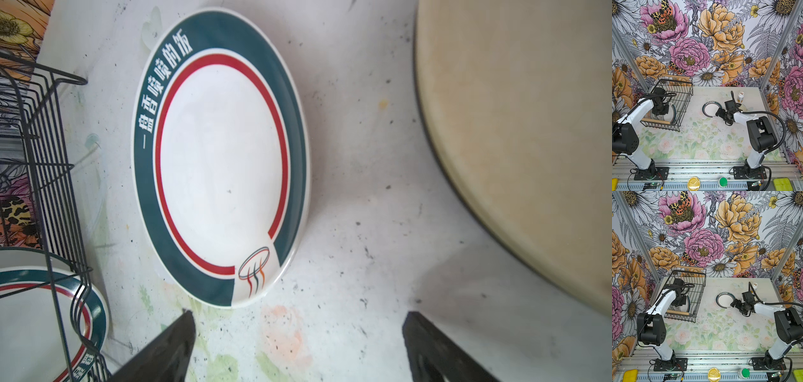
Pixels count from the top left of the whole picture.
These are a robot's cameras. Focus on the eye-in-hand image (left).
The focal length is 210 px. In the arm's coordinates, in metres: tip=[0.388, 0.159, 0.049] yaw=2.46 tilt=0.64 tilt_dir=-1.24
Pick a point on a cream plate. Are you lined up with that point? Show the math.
Cream plate: pixel (513, 131)
Going straight down, the gripper lands at: (331, 286)
Error right in the picture ≈ 0.064 m
Error up in the picture ≈ 0.072 m
Picture right, in the arm's axes = (cos(yaw), sin(yaw)) = (cos(2.46), sin(2.46)) = (-0.777, 0.630)
Picture up, in the arm's axes = (-sin(yaw), cos(yaw)) = (-0.630, -0.777)
Move = error right * picture right + error up * picture up = 0.064 * (-0.777, 0.630) + 0.072 * (-0.630, -0.777) = (-0.095, -0.016) m
Target = tip + move = (0.388, 0.159) + (-0.095, -0.016) = (0.293, 0.143) m
Length of the move = sqrt((-0.095)^2 + (-0.016)^2) = 0.096 m
Lined up (within 0.02 m)? 0.096 >= 0.02, so no
